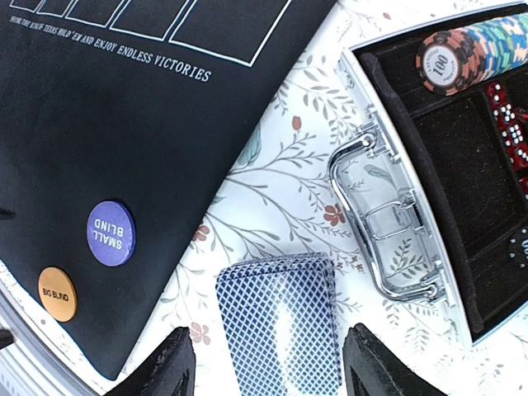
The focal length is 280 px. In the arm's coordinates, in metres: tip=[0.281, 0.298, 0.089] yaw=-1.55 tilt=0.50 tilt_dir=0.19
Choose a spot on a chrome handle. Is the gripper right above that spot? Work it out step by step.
Chrome handle: pixel (358, 216)
Going straight down, the gripper lands at: (277, 297)
Offset right in the image ~ 0.048 m
Offset up in the image ~ 0.042 m
Image right, in the arm's axes = (cos(yaw), sin(yaw)) = (cos(-1.55), sin(-1.55)) = (0.021, -1.000)
Image up, in the arm's axes = (-sin(yaw), cos(yaw)) = (1.000, 0.021)
Move = offset right * image right + offset up * image up = 0.048 * (0.021, -1.000) + 0.042 * (1.000, 0.021) = (0.043, -0.047) m
Goal = tip + move = (0.281, 0.298) + (0.043, -0.047) = (0.324, 0.251) m
Length of the move = sqrt(0.043**2 + (-0.047)**2) = 0.064 m
Lined up (within 0.02 m)? 0.064 >= 0.02, so no
